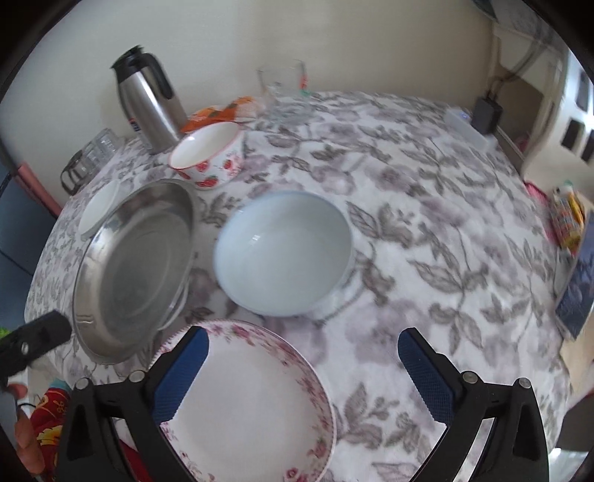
line length the steel dish at pixel column 137, row 267 to the thermos at pixel column 149, row 108 (centimetres) = 36.1
line length the pale blue bowl at pixel column 284, row 254 to the floral plate at pixel column 256, row 400 (centimetres) = 14.0
line length the spot at column 277, row 421 to the spot at column 265, row 159 (centimetres) = 33.2
